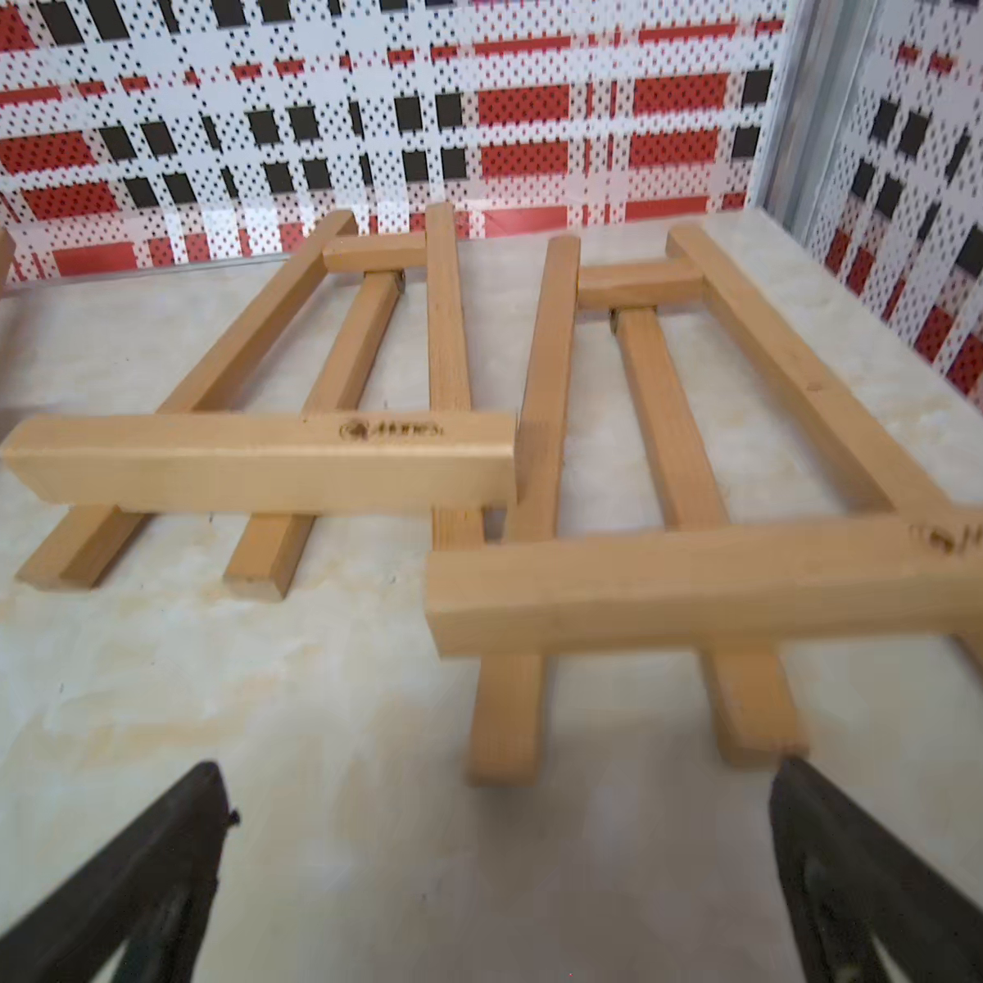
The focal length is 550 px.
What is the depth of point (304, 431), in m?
0.20
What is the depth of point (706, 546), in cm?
14.9
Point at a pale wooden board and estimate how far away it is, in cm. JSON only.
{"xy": [953, 568], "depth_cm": 14.1}
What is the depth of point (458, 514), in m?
0.20
